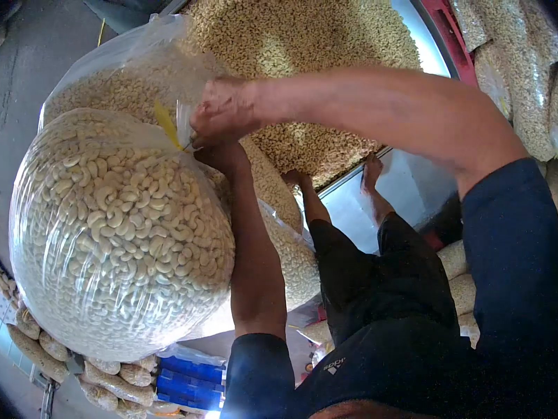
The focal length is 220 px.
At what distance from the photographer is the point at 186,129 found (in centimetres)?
29.7

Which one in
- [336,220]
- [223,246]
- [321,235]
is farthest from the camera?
[336,220]

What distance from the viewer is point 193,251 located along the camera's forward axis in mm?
236

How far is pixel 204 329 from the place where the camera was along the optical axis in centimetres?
73.6

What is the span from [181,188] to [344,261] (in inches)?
20.85

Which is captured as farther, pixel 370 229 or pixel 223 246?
pixel 370 229

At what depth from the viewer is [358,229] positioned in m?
1.208

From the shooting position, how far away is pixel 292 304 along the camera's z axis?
60.9cm

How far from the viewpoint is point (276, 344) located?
0.251 m

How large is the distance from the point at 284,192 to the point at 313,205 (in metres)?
0.145

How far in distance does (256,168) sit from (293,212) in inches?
8.36

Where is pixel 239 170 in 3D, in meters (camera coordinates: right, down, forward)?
(-0.066, -0.064, 0.348)

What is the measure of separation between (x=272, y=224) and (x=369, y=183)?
2.452 ft

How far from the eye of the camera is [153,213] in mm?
204

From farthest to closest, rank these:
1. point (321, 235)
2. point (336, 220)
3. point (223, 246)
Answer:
1. point (336, 220)
2. point (321, 235)
3. point (223, 246)

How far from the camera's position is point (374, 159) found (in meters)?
1.012

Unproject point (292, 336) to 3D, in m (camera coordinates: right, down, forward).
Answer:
(0.149, 1.396, 2.062)

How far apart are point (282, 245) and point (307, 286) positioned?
0.622 feet

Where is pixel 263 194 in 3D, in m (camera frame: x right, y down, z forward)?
(-0.047, -0.047, 0.679)

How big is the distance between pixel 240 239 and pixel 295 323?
2.185m

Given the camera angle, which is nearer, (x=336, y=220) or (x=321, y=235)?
(x=321, y=235)

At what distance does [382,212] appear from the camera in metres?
0.789
